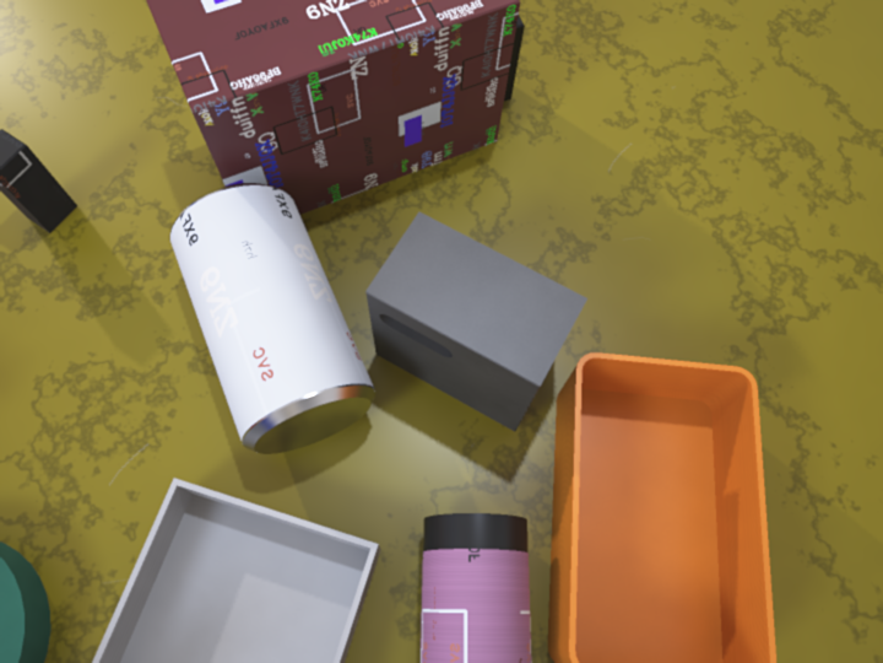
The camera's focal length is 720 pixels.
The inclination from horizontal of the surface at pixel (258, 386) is 27°.
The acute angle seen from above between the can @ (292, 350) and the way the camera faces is 29°.
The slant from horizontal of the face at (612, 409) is 0°.
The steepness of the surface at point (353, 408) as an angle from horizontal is 90°.
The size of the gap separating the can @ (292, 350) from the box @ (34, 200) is 3 inches.
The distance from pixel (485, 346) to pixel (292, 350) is 3 inches.
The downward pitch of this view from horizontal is 69°.
